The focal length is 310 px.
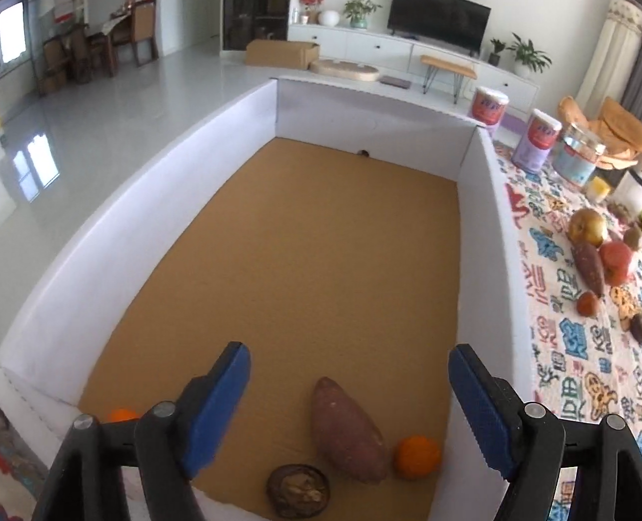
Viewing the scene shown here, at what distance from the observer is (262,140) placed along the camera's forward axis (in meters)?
0.419

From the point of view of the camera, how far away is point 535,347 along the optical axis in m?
0.248

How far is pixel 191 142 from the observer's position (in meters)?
0.268

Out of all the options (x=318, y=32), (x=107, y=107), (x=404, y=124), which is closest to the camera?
(x=404, y=124)

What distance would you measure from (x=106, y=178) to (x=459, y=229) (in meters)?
1.677

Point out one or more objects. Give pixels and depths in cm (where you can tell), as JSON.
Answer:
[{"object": "yellow apple", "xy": [588, 227], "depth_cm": 32.0}, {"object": "patterned tablecloth", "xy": [577, 384], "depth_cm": 21.8}, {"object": "sweet potato", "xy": [349, 431], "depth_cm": 17.6}, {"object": "white-walled box", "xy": [482, 254], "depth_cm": 24.2}, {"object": "red fruit", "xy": [617, 261]}, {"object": "small tangerine", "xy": [588, 304], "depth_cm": 26.0}]

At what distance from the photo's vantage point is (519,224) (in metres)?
0.372

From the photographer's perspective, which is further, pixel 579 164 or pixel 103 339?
pixel 579 164

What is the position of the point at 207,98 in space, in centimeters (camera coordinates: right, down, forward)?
(-84.4, -117.3, 191.9)

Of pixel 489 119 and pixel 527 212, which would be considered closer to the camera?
pixel 527 212

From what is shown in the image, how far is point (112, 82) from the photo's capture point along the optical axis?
7.957ft

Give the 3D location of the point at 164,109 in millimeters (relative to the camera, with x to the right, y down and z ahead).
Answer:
(-1150, -1082, 1829)

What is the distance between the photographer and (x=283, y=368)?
227 millimetres

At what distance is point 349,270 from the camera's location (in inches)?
11.52

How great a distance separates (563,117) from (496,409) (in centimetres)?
229.0

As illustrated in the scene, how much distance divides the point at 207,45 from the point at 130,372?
4491mm

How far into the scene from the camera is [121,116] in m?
1.798

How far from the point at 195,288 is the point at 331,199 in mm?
186
